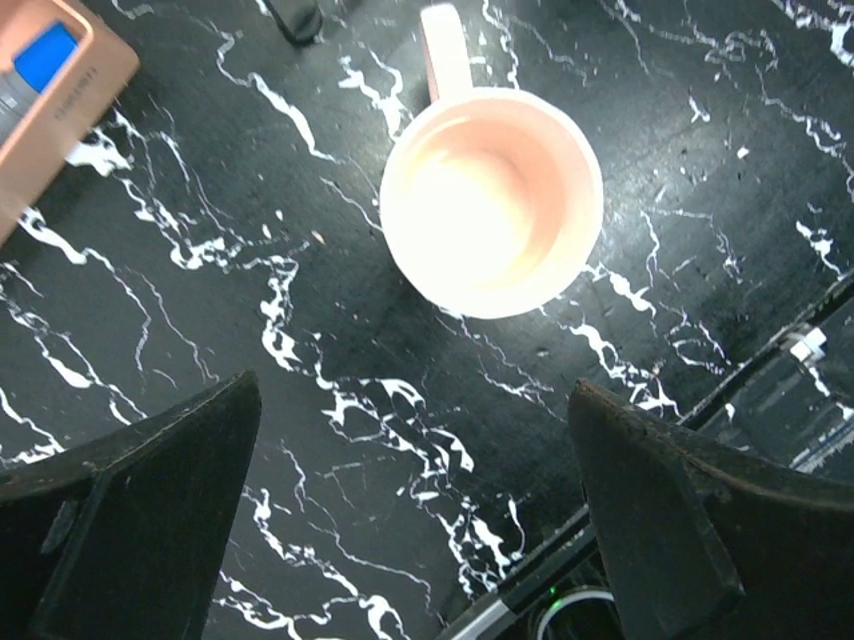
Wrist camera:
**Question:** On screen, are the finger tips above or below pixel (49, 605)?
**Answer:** above

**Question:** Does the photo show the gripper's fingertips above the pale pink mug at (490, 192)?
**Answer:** no

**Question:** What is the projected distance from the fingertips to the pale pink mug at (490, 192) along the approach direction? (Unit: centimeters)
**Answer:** 15.6 cm

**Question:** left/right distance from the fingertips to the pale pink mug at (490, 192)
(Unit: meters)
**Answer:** right 0.040 m

